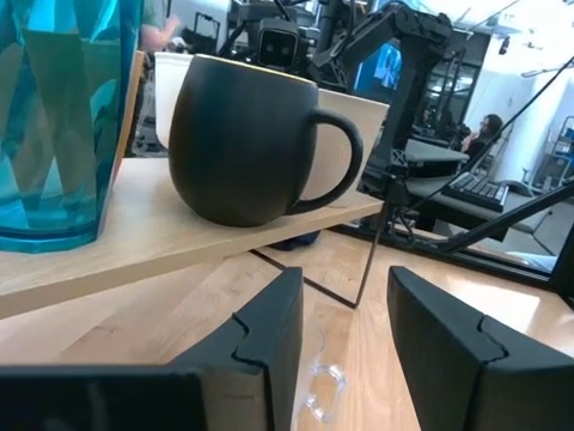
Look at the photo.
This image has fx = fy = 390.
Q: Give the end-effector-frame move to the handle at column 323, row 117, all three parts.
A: Left 0.2 centimeters, up 3.1 centimeters, forward 17.1 centimeters
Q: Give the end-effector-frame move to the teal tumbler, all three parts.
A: Left 12.9 centimeters, up 6.6 centimeters, forward 8.1 centimeters
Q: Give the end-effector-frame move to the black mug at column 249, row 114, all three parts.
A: Left 4.8 centimeters, up 3.6 centimeters, forward 14.6 centimeters
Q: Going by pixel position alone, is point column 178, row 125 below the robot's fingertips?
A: No
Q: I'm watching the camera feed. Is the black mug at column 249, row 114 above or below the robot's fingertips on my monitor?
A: Above
